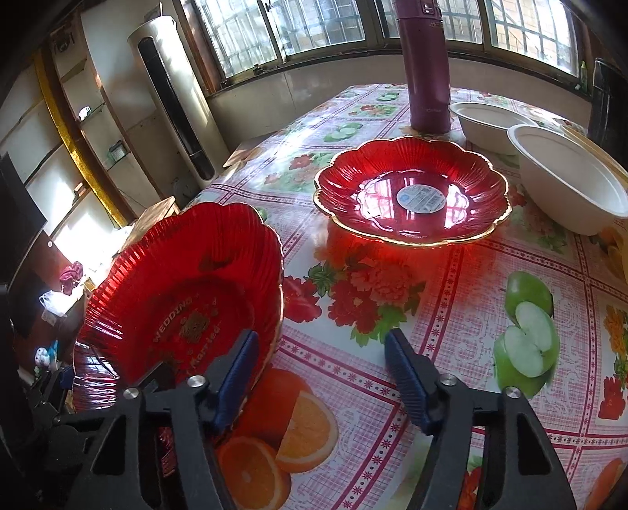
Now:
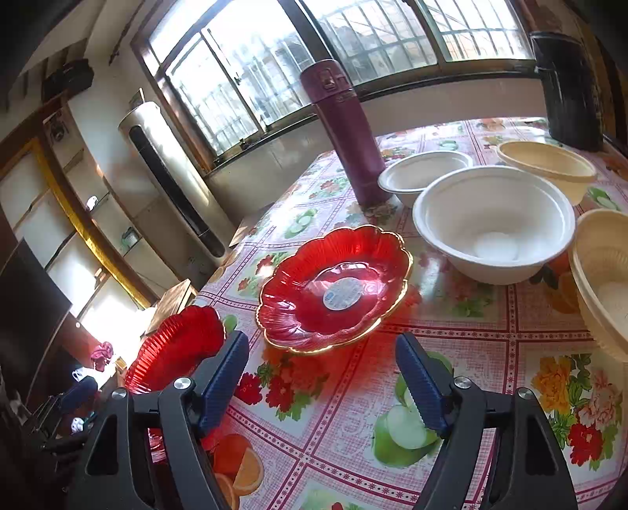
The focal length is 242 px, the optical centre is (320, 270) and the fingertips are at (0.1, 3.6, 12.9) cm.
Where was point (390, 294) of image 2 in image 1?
[489, 207]
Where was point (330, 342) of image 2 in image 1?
[429, 241]
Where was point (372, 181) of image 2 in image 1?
[436, 109]
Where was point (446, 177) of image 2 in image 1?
[526, 126]
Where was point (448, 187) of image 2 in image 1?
[527, 134]
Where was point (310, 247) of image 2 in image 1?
[376, 146]
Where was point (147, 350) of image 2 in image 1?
[123, 266]
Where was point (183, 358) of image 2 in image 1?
[178, 265]
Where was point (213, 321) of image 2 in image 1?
[229, 213]
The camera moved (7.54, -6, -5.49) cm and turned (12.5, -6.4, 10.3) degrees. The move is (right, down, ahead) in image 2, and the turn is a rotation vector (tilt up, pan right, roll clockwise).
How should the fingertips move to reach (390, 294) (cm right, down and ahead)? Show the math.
In image 1: (489, 207)
Lens distortion: too large to triangulate
Estimated depth ≈ 19.7 cm
Right of the camera ≈ 5.9 cm
Down from the camera ≈ 2.0 cm
From the fingertips = (right, down, depth) − fingertips = (5.9, 2.0, 19.7) − (0.1, 3.6, 12.9) = (5.8, -1.6, 6.8) cm
Between the fingers? no
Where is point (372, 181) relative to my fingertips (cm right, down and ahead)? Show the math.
In image 1: (436, 109)
Lens distortion: too large to triangulate
Estimated depth ≈ 31.7 cm
Right of the camera ≈ 7.3 cm
Down from the camera ≈ -12.4 cm
From the fingertips = (right, down, depth) − fingertips = (7.3, -12.4, 31.7) − (0.1, 3.6, 12.9) = (7.2, -16.0, 18.8) cm
Between the fingers? no
